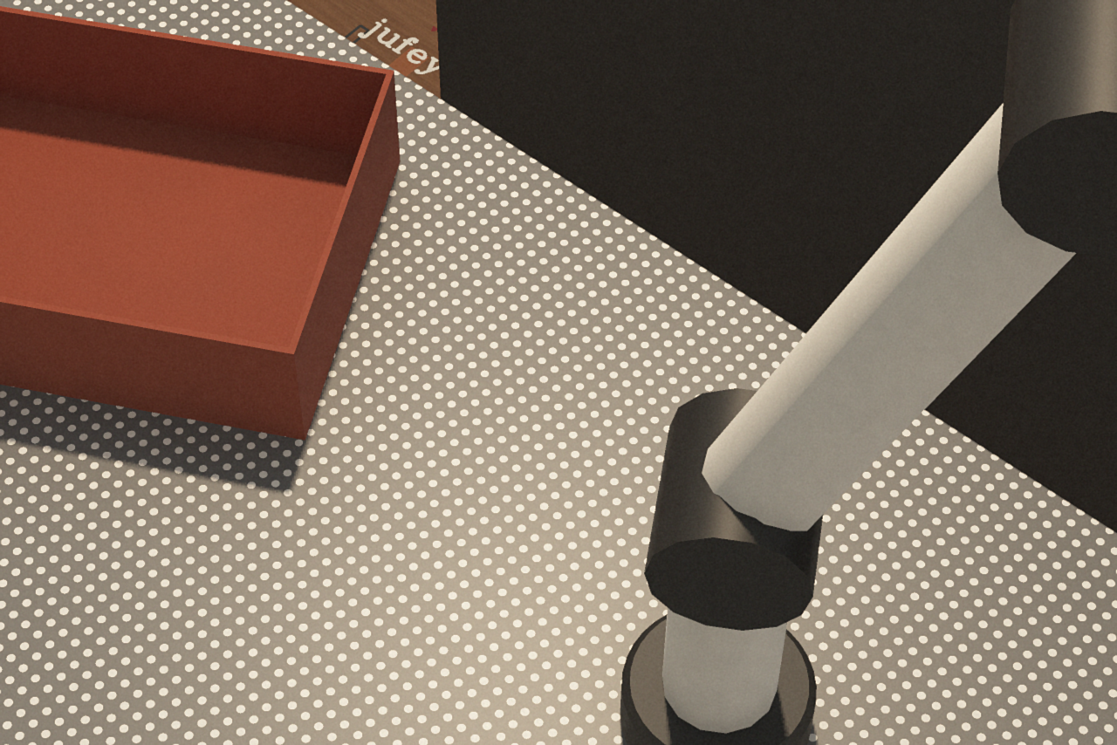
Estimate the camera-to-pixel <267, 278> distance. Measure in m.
1.39
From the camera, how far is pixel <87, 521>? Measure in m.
1.29
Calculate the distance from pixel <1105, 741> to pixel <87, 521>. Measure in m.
0.53
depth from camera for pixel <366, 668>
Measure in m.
1.24
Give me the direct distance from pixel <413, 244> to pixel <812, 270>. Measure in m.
0.64
